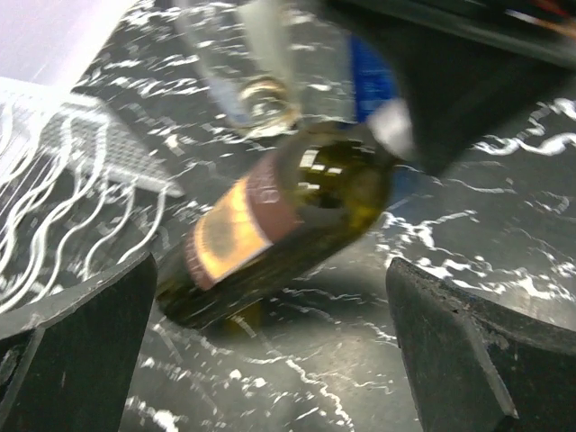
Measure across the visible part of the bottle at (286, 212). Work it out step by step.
Physical size ≈ 6.7 cm
Edge pixels: (255, 164), (318, 263)
Size in pixels = √((318 - 255)² + (263 - 164)²) = 117 px
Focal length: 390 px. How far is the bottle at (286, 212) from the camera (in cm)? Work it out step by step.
Depth = focal length × physical size / size in pixels = 390 × 6.7 / 117 = 22.3 cm
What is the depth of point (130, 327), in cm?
12.6
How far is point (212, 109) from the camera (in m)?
0.472
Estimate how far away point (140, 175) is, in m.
0.438
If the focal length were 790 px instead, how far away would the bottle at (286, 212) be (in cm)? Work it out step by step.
Depth = focal length × physical size / size in pixels = 790 × 6.7 / 117 = 45.2 cm
